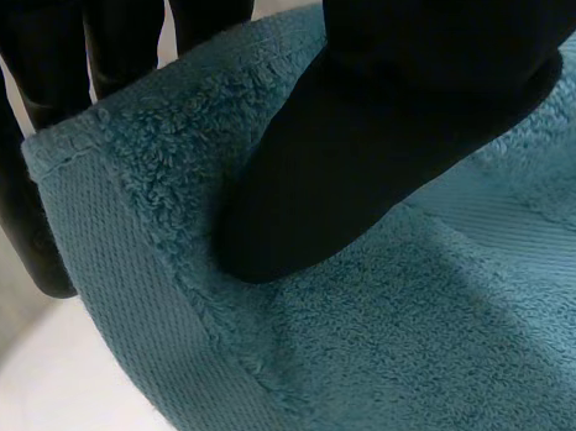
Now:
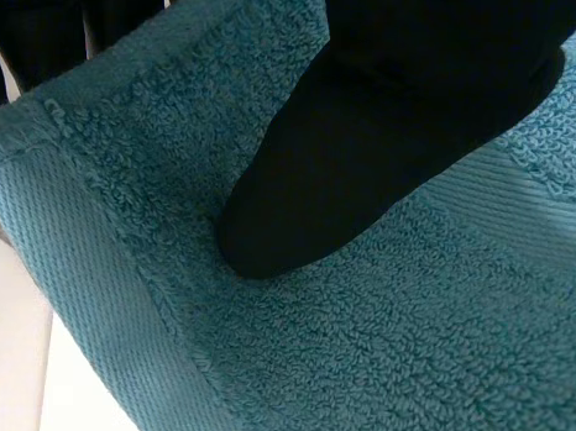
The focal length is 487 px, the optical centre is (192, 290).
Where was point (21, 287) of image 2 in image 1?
out of view
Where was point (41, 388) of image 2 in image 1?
out of view
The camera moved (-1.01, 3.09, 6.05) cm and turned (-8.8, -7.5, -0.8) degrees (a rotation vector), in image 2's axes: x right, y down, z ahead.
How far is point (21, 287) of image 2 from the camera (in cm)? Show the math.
Same point in image 1: out of view, so can't triangulate
Depth ≈ 52.7 cm
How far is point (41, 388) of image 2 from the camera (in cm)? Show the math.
Same point in image 1: out of view, so can't triangulate
Depth ≈ 41.5 cm
